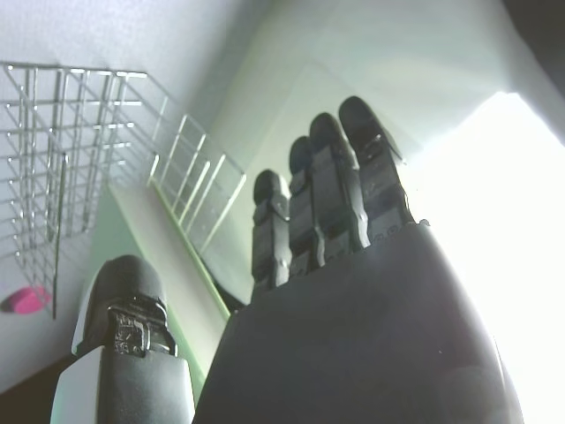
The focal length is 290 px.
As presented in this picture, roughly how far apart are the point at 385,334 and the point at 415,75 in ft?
1.134

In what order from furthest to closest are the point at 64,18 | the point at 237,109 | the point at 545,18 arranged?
the point at 237,109, the point at 545,18, the point at 64,18

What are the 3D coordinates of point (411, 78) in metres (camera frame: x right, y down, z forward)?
(0.130, -0.163, 0.328)

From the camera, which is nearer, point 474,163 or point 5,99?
point 5,99

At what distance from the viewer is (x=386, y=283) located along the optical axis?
0.066 meters

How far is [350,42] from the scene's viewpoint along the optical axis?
338 mm

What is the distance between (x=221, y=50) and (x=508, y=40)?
0.304m

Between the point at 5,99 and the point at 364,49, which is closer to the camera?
the point at 5,99

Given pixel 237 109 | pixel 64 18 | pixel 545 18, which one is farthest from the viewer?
pixel 237 109

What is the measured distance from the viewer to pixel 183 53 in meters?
0.283

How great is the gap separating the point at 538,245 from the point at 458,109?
0.617 ft

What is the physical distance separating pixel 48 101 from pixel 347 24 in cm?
30.9

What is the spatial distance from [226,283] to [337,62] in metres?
0.393

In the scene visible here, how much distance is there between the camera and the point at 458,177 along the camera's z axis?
0.342 m

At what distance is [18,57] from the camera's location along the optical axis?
7.37 inches

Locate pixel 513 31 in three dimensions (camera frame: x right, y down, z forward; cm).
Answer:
(21.9, -19.3, 28.5)

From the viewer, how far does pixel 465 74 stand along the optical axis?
30.9 cm

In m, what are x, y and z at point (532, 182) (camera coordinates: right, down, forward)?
(0.262, -0.042, 0.317)

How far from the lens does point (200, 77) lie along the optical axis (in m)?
0.323

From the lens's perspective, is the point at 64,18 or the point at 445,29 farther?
the point at 445,29

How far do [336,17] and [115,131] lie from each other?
0.277m

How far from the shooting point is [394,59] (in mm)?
329

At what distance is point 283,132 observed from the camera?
15.67 inches
